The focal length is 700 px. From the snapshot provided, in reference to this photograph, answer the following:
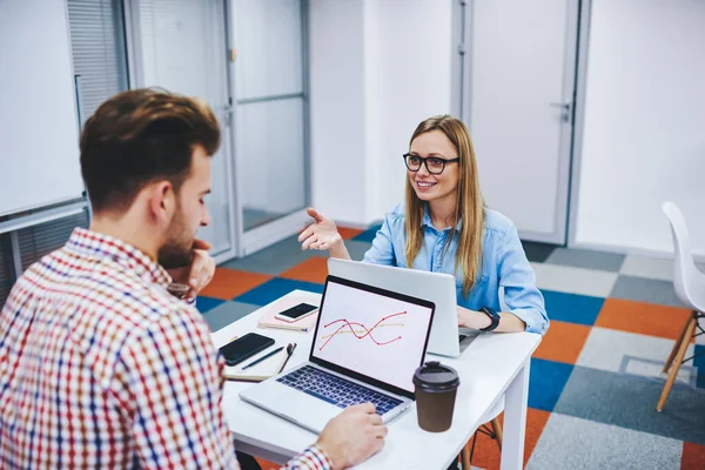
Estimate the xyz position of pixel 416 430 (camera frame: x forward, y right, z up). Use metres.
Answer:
(1.47, 0.14, -0.41)

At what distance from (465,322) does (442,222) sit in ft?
1.61

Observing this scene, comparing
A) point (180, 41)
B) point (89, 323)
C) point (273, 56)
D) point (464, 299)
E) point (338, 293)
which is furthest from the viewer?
point (273, 56)

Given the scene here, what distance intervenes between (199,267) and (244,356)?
14.2 inches

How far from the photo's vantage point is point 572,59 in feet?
16.8

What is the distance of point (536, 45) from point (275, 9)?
1.99 metres

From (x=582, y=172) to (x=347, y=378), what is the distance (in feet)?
13.4

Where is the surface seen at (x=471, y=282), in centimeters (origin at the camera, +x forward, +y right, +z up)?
(215, 37, -15)

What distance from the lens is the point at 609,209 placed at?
522 centimetres

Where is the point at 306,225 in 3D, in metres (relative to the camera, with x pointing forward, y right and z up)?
(6.02, -0.40, 0.09)

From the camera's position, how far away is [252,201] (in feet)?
17.7

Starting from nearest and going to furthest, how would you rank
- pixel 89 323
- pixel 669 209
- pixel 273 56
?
1. pixel 89 323
2. pixel 669 209
3. pixel 273 56

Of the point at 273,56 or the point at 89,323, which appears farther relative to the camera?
the point at 273,56

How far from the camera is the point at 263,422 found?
151cm

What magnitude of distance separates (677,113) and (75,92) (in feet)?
12.8

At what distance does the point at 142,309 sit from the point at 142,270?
121 mm

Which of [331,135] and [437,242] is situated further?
[331,135]

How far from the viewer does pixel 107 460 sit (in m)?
1.02

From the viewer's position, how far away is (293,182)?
19.3 feet

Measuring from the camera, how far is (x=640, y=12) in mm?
4805

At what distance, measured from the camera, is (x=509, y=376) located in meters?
1.72

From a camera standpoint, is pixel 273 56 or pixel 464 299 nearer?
pixel 464 299

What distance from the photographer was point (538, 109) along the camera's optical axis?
530 centimetres
